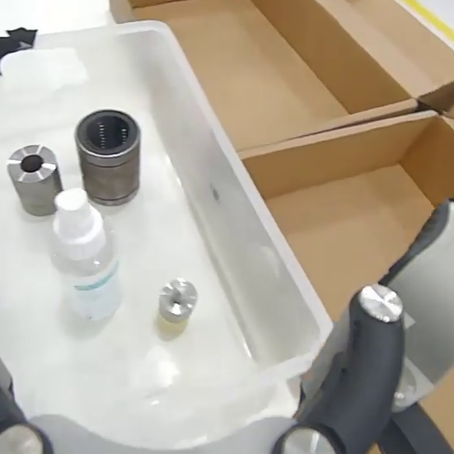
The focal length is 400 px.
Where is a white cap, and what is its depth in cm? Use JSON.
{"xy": [78, 225], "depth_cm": 21.6}
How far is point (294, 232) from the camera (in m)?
0.345
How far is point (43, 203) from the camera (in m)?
0.323
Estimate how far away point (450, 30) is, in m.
1.799
